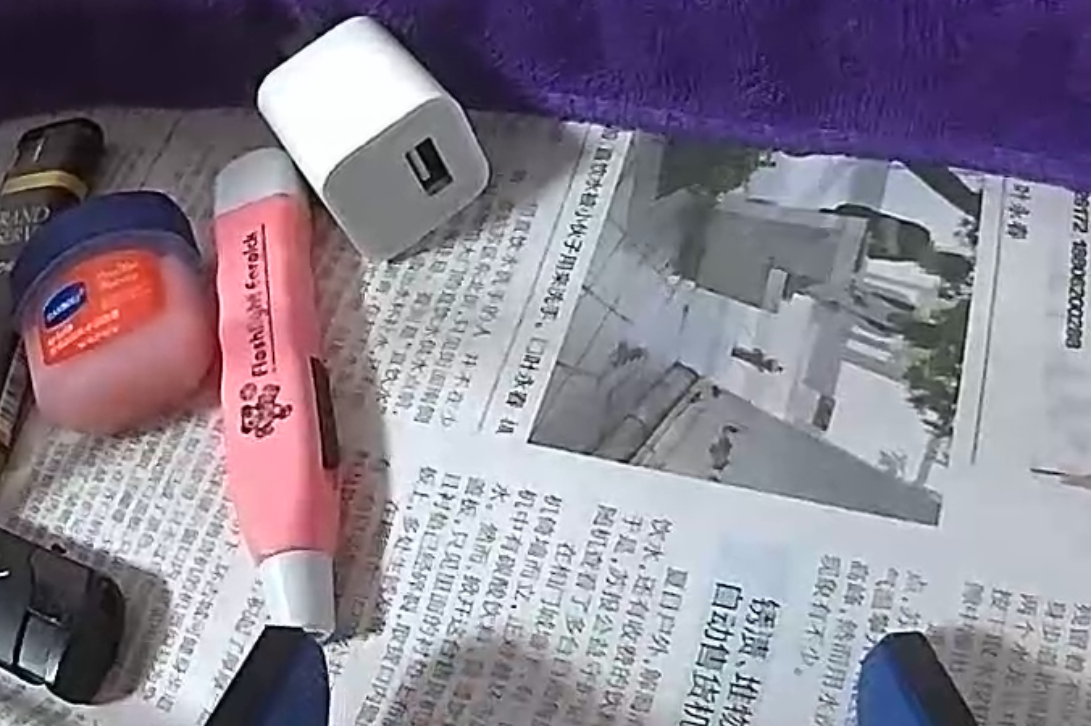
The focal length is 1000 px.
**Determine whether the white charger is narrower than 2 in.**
yes

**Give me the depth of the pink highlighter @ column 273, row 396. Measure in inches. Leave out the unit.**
5.7

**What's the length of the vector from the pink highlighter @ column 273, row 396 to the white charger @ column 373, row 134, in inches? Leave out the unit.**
1.7

